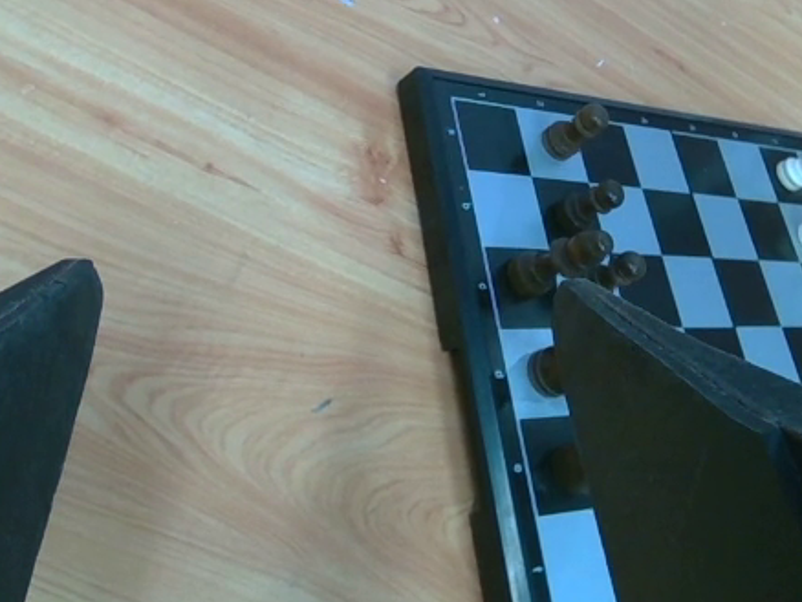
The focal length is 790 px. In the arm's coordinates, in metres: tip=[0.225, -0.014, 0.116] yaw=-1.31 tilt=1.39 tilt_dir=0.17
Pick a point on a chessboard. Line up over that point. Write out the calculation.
Chessboard: at (709, 215)
Where the gripper would land: (168, 409)
Offset right in the picture: about 0.236 m
Offset up in the picture: about 0.112 m
Picture right, in the arm's axes = (cos(yaw), sin(yaw)) = (cos(-1.31), sin(-1.31)) = (0.258, -0.966)
Picture up, in the arm's axes = (-sin(yaw), cos(yaw)) = (0.966, 0.258)
Move = offset right * picture right + offset up * picture up = 0.236 * (0.258, -0.966) + 0.112 * (0.966, 0.258) = (0.169, -0.199) m
Goal = tip + move = (0.225, -0.014) + (0.169, -0.199) = (0.394, -0.213) m
Distance to move = sqrt(0.169^2 + (-0.199)^2) = 0.261 m
Lined up already (within 0.02 m)? 0.261 >= 0.02, so no
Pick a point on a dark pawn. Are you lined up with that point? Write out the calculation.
Dark pawn: at (574, 132)
Where the gripper would land: (168, 409)
Offset right in the picture: about 0.145 m
Offset up in the picture: about 0.122 m
Picture right, in the arm's axes = (cos(yaw), sin(yaw)) = (cos(-1.31), sin(-1.31)) = (0.258, -0.966)
Picture up, in the arm's axes = (-sin(yaw), cos(yaw)) = (0.966, 0.258)
Move = offset right * picture right + offset up * picture up = 0.145 * (0.258, -0.966) + 0.122 * (0.966, 0.258) = (0.155, -0.109) m
Goal = tip + move = (0.225, -0.014) + (0.155, -0.109) = (0.380, -0.123) m
Distance to move = sqrt(0.155^2 + (-0.109)^2) = 0.189 m
Lined up (within 0.02 m)? 0.189 >= 0.02, so no
